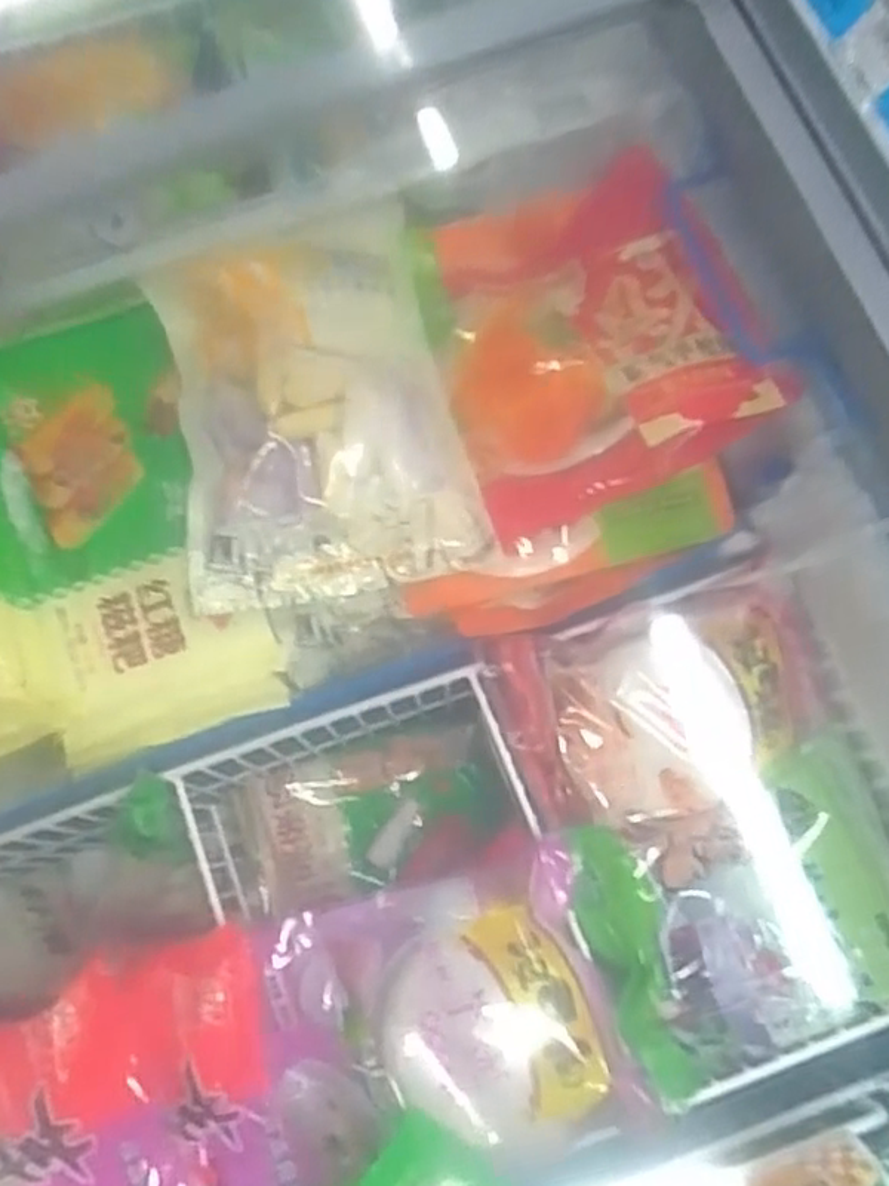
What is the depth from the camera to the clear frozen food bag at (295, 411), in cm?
55.0
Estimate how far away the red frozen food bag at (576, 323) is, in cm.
55.9
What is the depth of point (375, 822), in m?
0.625
